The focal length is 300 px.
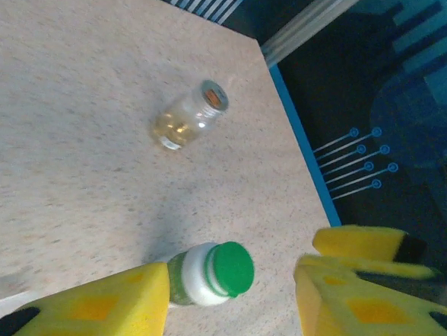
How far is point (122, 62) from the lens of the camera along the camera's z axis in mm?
372

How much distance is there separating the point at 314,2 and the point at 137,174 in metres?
0.514

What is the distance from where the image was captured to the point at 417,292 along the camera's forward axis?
117mm

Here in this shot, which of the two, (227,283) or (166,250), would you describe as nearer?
(227,283)

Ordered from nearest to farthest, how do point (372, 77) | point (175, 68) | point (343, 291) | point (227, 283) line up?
point (343, 291)
point (227, 283)
point (175, 68)
point (372, 77)

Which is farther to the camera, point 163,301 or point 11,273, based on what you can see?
point 11,273

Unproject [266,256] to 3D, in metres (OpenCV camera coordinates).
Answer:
(0.060, 0.124, 0.411)

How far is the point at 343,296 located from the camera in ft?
0.223

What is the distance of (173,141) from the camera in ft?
1.125

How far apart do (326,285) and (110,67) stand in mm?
359

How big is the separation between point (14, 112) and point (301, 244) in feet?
1.366

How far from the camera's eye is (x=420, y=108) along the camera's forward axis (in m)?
0.506

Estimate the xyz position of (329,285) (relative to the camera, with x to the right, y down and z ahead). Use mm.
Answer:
(27, 29, 73)

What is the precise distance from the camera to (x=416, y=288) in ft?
0.388

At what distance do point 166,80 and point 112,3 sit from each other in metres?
0.122

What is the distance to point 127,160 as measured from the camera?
0.324 m

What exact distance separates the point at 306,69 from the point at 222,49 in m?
0.215

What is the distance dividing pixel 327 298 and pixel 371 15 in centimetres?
63.3

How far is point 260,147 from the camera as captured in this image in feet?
1.658

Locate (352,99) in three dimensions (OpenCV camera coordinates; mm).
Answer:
(258, -136, 585)

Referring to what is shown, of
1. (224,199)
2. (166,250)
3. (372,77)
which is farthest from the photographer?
(372,77)

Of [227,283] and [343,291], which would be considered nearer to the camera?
[343,291]

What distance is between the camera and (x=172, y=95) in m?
0.409
